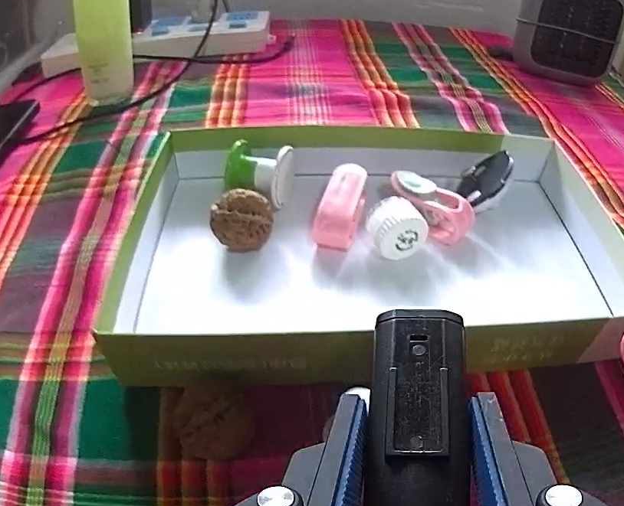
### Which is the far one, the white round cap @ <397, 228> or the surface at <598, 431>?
The white round cap @ <397, 228>

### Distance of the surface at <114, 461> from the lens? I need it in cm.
16.4 cm

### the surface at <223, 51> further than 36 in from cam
No

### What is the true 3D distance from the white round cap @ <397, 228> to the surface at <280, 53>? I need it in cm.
30.3 cm

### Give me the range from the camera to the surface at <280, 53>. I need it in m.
0.447 m

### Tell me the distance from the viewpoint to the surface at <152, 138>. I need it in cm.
32.6 cm

